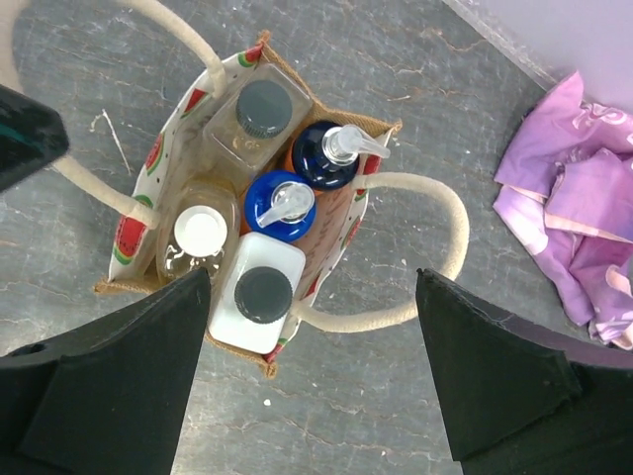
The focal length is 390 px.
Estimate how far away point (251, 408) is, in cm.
40.9
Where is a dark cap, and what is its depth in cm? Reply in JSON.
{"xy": [261, 294], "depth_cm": 23.8}
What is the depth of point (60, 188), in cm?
36.3
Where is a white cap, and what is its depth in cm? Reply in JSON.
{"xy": [200, 230], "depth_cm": 22.0}
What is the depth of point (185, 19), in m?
0.407
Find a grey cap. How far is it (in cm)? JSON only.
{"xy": [262, 107], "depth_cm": 24.4}
